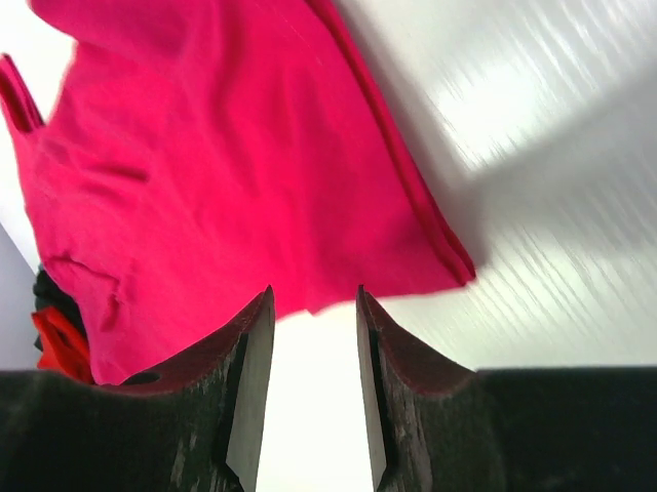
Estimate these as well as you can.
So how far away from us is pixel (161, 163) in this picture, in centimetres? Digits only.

28.9

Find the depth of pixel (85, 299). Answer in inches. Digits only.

21.2

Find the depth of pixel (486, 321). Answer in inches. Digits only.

7.1

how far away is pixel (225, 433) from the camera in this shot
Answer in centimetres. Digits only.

8.0

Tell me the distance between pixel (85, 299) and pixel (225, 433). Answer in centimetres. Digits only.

55.5

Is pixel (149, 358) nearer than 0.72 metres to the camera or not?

Yes

